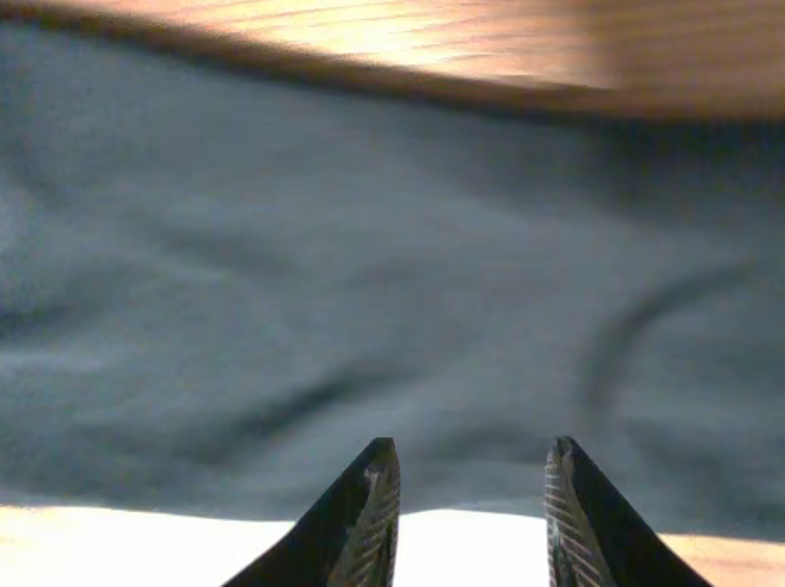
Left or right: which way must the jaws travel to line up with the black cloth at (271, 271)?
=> left
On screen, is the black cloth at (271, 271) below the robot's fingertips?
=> no
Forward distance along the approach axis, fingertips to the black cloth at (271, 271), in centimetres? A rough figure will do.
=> 8
